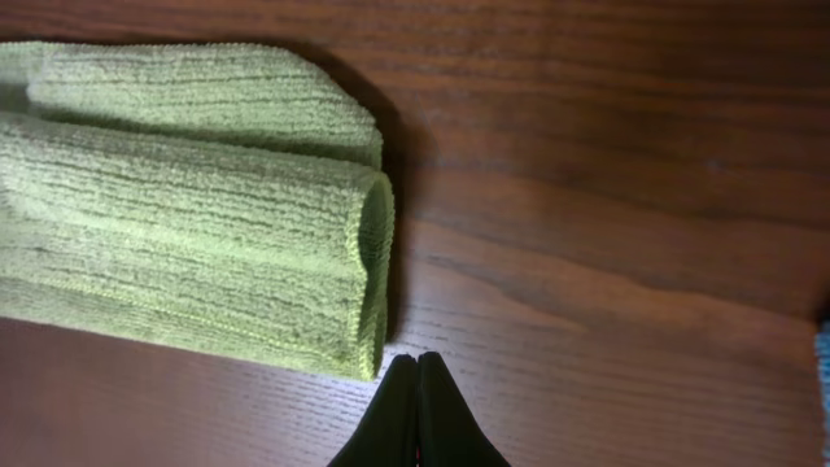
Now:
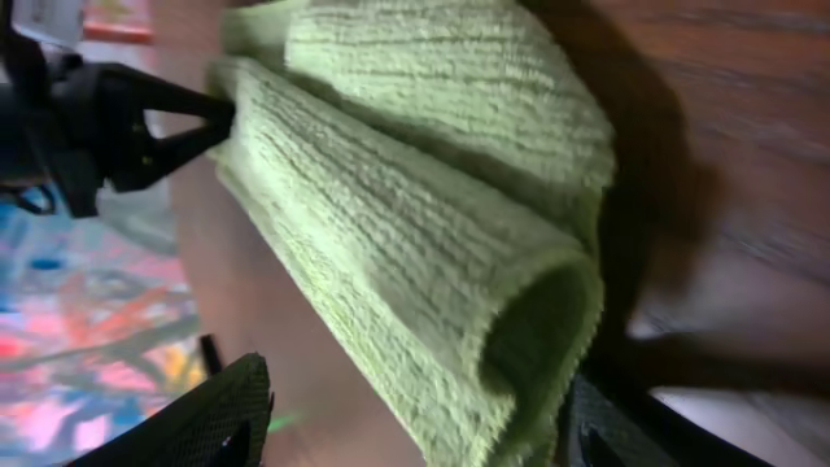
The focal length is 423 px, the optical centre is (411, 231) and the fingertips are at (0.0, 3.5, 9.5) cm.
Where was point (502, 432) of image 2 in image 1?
[363, 298]
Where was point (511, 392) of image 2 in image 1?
[365, 270]
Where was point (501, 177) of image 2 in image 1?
[323, 152]
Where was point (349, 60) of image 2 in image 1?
[158, 95]
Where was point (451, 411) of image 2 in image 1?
[324, 311]
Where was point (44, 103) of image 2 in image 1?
out of view
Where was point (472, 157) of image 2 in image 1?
[299, 146]
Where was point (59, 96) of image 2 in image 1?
out of view
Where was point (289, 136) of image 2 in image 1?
[105, 156]
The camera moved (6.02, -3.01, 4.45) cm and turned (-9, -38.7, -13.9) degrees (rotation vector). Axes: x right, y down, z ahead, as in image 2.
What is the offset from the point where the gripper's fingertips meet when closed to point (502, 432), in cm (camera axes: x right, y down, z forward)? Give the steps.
In image 1: (363, 298)
Lens distortion: small
Without the rotation = (363, 298) rotated by (9, 38.7, 13.9) degrees = (664, 258)
Parallax in y = 258 - 432 = -174 px
Pixels from centre = 258 - 231 = 27 px
Depth = (focal length * move down - pixels from centre * move ahead) / parallax = (423 * (-3.01) - 27 * 4.45) / (-174) = (-1273.23 - 120.15) / (-174) = -1393.38 / (-174) = 8.0 cm
Right of the camera = (x - centre x) * depth / focal length = (502 - 411) * 8.0 / 423 = 1.7 cm
Down from the camera = (y - centre y) * depth / focal length = (432 - 231) * 8.0 / 423 = 3.8 cm
Offset = (right, down, depth) - fingertips = (1.7, 3.8, 8.0) - (0.0, 3.5, 9.5) = (1.7, 0.3, -1.5) cm
Between the fingers? yes
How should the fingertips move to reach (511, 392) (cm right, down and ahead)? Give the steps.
In image 1: (365, 270)
Lens distortion: small
Without the rotation = (365, 270) rotated by (9, 38.7, 13.9) degrees = (676, 228)
Parallax in x = 676 - 511 = 165 px
Pixels from centre = 676 - 411 = 265 px
Depth = (focal length * move right - pixels from centre * move ahead) / parallax = (423 * 6.02 - 265 * 4.45) / 165 = (2546.46 - 1179.25) / 165 = 1367.21 / 165 = 8.3 cm
Right of the camera = (x - centre x) * depth / focal length = (511 - 411) * 8.3 / 423 = 2.0 cm
Down from the camera = (y - centre y) * depth / focal length = (392 - 231) * 8.3 / 423 = 3.2 cm
Offset = (right, down, depth) - fingertips = (2.0, 3.2, 8.3) - (0.0, 3.5, 9.5) = (2.0, -0.3, -1.2) cm
Between the fingers? maybe
